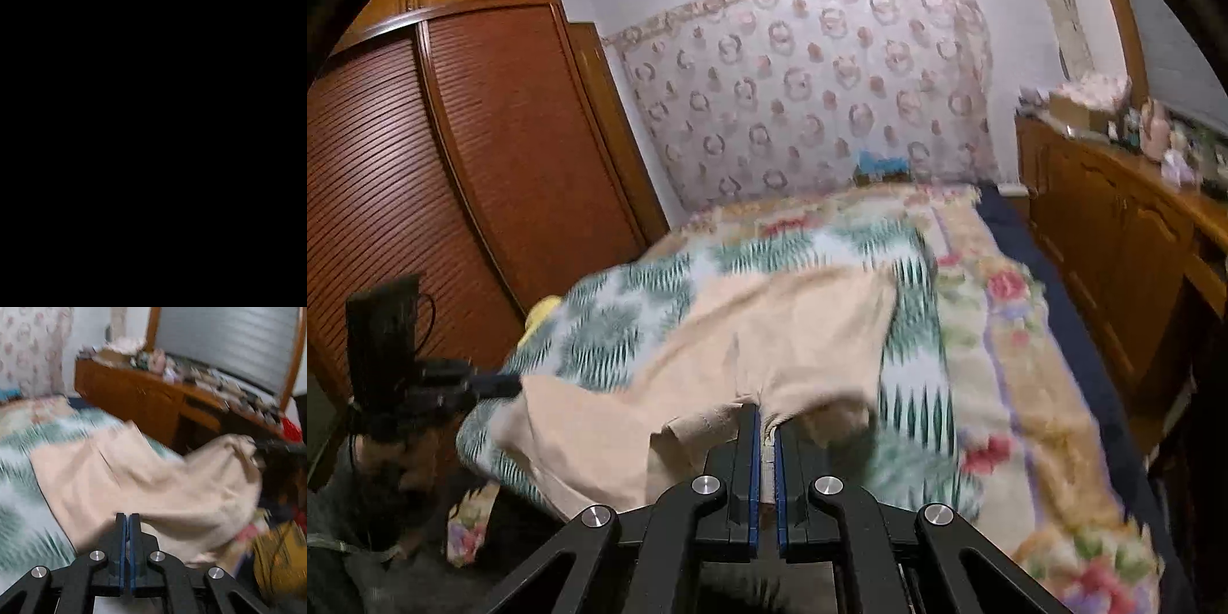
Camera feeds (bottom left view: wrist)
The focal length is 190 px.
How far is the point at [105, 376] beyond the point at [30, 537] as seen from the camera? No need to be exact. The depth offset of the point at [105, 376] relative to the point at [30, 537] is 152cm.
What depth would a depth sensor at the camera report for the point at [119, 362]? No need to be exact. The point at [119, 362] appears at a camera distance of 166cm.
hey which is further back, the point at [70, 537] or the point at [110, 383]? Of the pair the point at [70, 537] and the point at [110, 383], the one farther out is the point at [110, 383].
